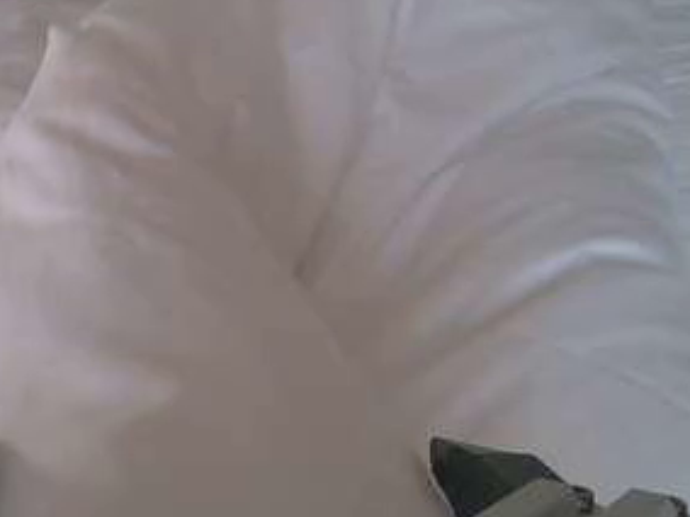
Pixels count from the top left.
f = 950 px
What depth does the camera see the spot at pixel column 662, row 326 at? Round it. Tell me briefly. -> 43 centimeters.
For this image, is the camera closer to the spot at pixel column 285, row 154 or not, when compared with the spot at pixel column 71, row 234? Return a boolean. -> False
Which sits closer to the camera, the spot at pixel column 91, row 110 or the spot at pixel column 78, row 202, in this frame? Answer in a sentence. -> The spot at pixel column 78, row 202 is nearer.
Which of the spot at pixel column 504, row 139 and the spot at pixel column 78, row 137 is at the front, depth-wise? Answer in a sentence. -> The spot at pixel column 78, row 137 is closer.
